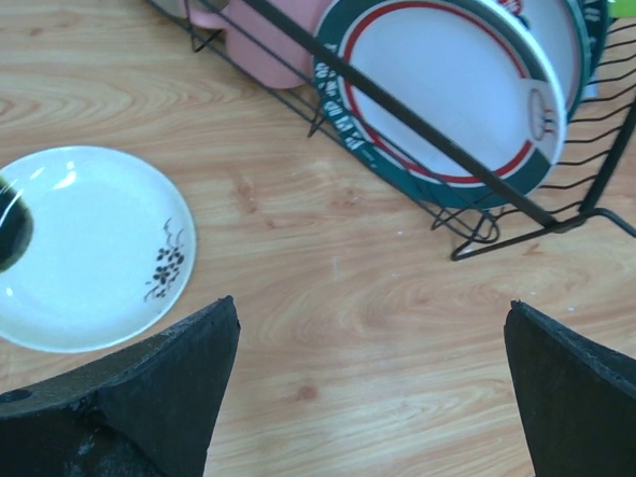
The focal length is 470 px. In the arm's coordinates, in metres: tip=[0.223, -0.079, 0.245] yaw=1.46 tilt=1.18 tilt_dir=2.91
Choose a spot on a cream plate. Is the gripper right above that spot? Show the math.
Cream plate: pixel (73, 237)
Spot straight below the gripper: (285, 352)
Offset right in the picture ≈ -0.161 m
Offset up in the picture ≈ 0.077 m
Picture right, in the arm's axes = (cos(yaw), sin(yaw)) = (cos(1.46), sin(1.46)) = (0.111, 0.994)
Picture up, in the arm's axes = (-sin(yaw), cos(yaw)) = (-0.994, 0.111)
Move = offset right · picture right + offset up · picture up = -0.161 · (0.111, 0.994) + 0.077 · (-0.994, 0.111) = (-0.094, -0.151) m
Target = tip + move = (0.223, -0.079) + (-0.094, -0.151) = (0.129, -0.230) m
Length of the move = √((-0.094)² + (-0.151)²) = 0.178 m
Lined up (within 0.02 m)? 0.178 ≥ 0.02, so no
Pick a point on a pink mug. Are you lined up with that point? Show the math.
Pink mug: pixel (267, 73)
Spot straight below the gripper: (285, 352)
Offset right in the picture ≈ -0.034 m
Offset up in the picture ≈ 0.219 m
Picture right, in the arm's axes = (cos(yaw), sin(yaw)) = (cos(1.46), sin(1.46)) = (0.111, 0.994)
Picture up, in the arm's axes = (-sin(yaw), cos(yaw)) = (-0.994, 0.111)
Move = offset right · picture right + offset up · picture up = -0.034 · (0.111, 0.994) + 0.219 · (-0.994, 0.111) = (-0.221, -0.009) m
Target = tip + move = (0.223, -0.079) + (-0.221, -0.009) = (0.002, -0.088) m
Length of the move = √((-0.221)² + (-0.009)²) = 0.221 m
Lined up (within 0.02 m)? 0.221 ≥ 0.02, so no
